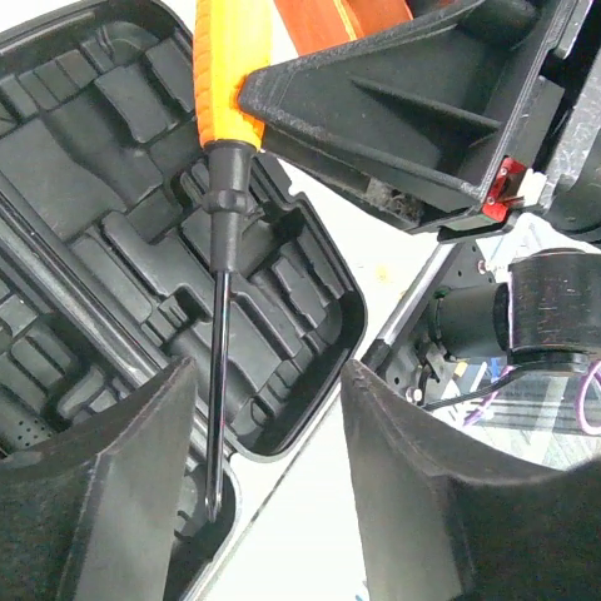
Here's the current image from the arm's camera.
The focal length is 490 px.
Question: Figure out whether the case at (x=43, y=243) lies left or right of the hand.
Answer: left

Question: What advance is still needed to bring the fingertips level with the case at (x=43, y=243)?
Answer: 8.1 cm

